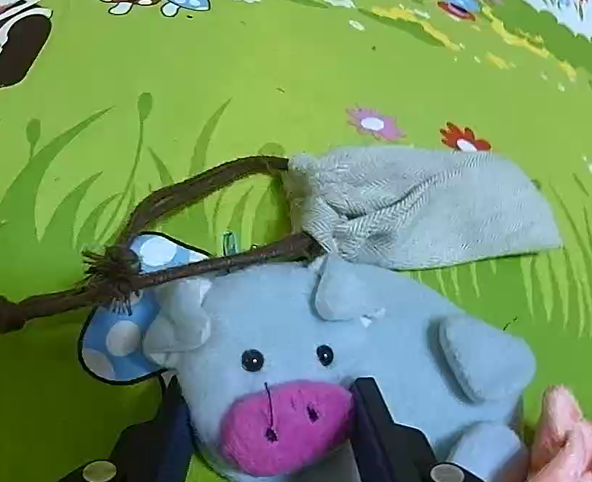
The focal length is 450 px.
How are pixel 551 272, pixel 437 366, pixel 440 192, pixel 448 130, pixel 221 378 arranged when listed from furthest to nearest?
pixel 448 130
pixel 551 272
pixel 440 192
pixel 437 366
pixel 221 378

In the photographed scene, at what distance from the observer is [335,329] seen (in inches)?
4.79

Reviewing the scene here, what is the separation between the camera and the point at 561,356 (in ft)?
0.564

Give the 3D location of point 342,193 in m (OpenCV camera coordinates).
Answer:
(0.015, -0.016, 0.145)

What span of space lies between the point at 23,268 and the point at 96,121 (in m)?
0.066

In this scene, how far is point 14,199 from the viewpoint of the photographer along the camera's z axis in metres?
0.134

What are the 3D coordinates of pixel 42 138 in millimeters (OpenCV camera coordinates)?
(-96, -41, 149)

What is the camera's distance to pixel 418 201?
0.158 m

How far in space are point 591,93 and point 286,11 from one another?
29.6 cm

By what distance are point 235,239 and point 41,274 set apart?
66 millimetres

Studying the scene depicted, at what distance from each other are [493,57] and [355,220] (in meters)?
0.231

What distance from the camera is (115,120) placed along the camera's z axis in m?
0.162

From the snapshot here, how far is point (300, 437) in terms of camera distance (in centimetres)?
9.9

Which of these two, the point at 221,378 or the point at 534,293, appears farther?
the point at 534,293

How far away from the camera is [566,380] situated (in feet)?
0.547

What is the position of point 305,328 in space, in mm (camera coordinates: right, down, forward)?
(3, 23, 118)

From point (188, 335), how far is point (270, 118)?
0.109 meters

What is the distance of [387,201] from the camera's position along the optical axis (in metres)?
0.152

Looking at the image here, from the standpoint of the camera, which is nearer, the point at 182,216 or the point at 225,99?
the point at 182,216

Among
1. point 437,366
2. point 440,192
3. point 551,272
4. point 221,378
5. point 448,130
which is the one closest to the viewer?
point 221,378

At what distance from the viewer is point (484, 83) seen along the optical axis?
26.0 centimetres

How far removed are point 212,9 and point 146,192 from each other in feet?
0.412

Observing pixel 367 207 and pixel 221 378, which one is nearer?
pixel 221 378
